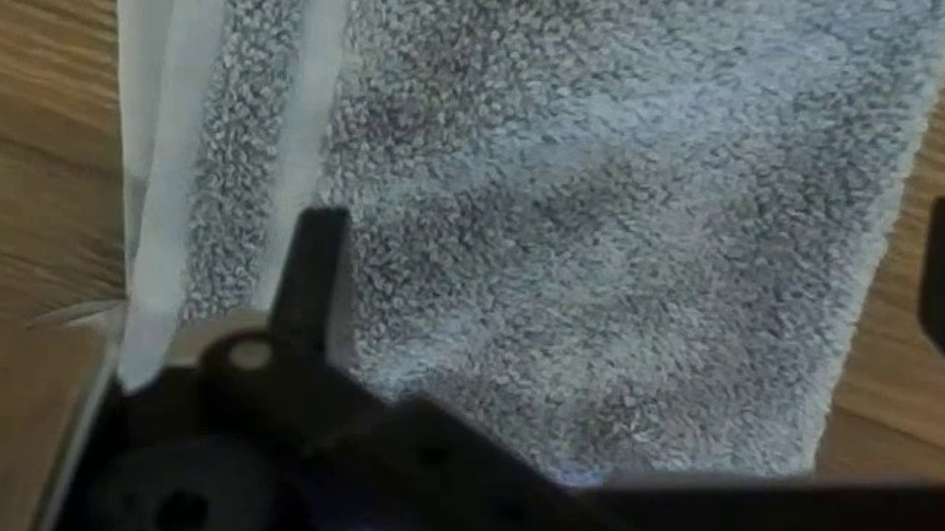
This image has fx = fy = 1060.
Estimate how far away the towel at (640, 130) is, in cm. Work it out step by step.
True span ≈ 18.2 cm
Opposite edges: (163, 63), (908, 168)
Apparent span = √((908 − 163)² + (168 − 63)²) = 752 px
Distance = focal length × true span / apparent span = 1060 × 18.2 / 752 = 25.7 cm
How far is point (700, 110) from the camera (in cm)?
25.7
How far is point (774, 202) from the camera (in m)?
0.264
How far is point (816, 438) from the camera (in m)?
0.283
